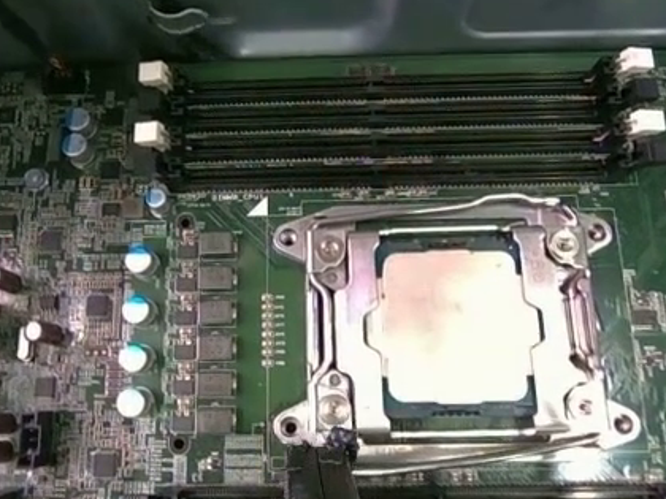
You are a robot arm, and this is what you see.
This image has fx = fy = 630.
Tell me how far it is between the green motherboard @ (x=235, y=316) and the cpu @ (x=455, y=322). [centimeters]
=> 6.4 centimeters
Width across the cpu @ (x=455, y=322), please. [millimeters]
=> 49 millimeters
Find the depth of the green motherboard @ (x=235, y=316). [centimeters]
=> 18.9 centimeters
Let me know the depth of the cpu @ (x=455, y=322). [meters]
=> 0.180 meters
